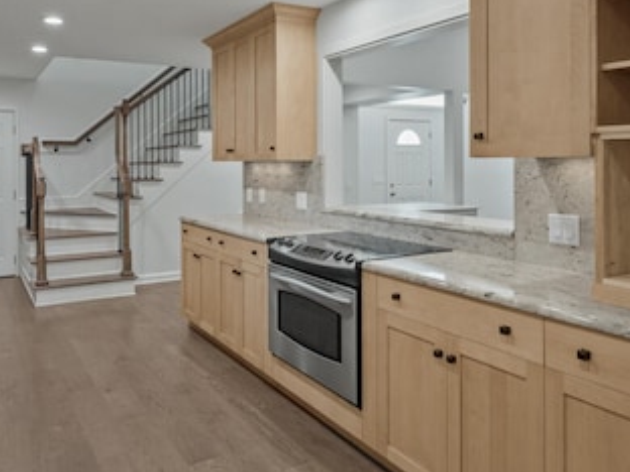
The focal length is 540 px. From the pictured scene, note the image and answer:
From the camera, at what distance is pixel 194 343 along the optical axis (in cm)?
428

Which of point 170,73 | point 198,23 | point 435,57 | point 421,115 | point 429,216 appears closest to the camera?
point 429,216

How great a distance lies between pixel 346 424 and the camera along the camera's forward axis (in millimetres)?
2881

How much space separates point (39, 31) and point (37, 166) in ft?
5.20

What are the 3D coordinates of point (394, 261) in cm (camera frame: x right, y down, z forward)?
(35, 10, 267)

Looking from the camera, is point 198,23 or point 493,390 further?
point 198,23

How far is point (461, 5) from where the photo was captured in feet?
9.34

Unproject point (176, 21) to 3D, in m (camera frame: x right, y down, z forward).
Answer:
(-1.07, -1.67, 3.88)

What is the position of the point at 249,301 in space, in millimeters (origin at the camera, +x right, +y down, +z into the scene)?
(-459, 415, 3624)

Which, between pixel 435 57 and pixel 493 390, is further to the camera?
pixel 435 57

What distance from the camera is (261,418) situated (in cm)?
315

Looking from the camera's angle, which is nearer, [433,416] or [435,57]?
[433,416]

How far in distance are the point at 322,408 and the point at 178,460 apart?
79 cm

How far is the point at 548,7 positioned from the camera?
81.2 inches

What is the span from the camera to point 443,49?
17.7ft

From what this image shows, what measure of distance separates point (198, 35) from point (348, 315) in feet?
9.42

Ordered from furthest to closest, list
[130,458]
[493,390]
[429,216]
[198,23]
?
[198,23] → [429,216] → [130,458] → [493,390]

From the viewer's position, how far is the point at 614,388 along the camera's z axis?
177 centimetres

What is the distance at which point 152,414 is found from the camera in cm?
309

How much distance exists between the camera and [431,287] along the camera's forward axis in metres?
2.31

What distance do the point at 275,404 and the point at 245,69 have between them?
242 cm

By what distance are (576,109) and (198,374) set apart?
2755 mm

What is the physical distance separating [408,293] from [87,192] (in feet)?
18.8
